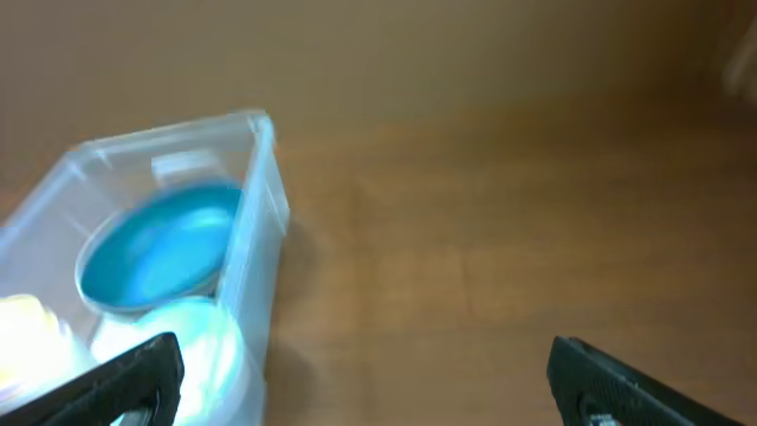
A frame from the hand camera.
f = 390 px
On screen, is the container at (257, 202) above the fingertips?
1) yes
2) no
1)
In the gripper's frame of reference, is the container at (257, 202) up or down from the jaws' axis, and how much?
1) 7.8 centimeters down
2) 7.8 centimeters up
1)
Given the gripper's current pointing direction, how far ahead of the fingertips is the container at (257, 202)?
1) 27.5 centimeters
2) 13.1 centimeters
1)
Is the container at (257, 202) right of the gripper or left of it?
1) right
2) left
2)
